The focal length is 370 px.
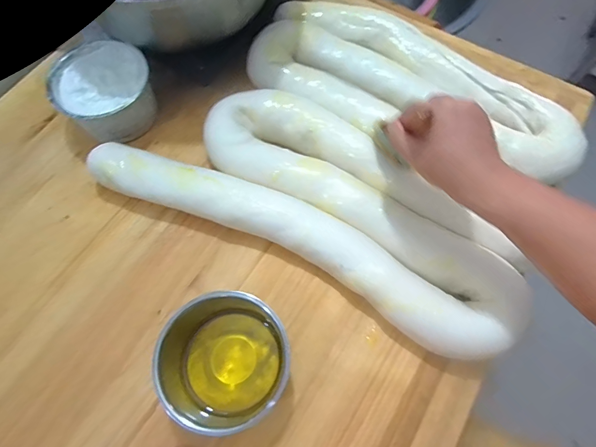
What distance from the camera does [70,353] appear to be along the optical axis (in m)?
0.42

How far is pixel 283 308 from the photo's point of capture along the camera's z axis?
0.47 m

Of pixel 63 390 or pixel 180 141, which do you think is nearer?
pixel 63 390

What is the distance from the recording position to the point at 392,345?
1.474 feet

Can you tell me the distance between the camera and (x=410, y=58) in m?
0.55

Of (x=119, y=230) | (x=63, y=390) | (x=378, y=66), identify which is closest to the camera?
(x=63, y=390)

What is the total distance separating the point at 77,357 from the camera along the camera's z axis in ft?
1.40

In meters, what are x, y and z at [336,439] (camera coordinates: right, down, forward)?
(0.043, 0.238, 0.409)

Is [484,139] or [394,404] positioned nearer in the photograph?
[484,139]

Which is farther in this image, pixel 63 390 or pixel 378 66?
pixel 378 66

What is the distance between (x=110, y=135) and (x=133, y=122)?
0.04 m

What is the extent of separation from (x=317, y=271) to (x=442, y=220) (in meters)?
0.17

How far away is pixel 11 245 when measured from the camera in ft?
1.60

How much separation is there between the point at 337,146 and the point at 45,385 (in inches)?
17.41

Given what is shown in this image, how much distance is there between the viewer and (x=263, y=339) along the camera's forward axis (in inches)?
17.49

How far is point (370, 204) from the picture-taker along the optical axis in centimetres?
45.9

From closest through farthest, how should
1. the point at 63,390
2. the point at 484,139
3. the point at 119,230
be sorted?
the point at 484,139 → the point at 63,390 → the point at 119,230

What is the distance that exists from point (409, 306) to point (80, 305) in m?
0.38

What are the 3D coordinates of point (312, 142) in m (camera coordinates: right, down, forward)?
(0.020, -0.111, 0.510)

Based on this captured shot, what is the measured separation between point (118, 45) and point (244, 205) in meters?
0.30

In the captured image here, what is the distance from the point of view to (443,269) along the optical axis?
436 millimetres

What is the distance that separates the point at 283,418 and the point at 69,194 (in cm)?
41.1

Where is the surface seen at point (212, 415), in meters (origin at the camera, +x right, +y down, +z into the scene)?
(-0.091, 0.204, 0.394)
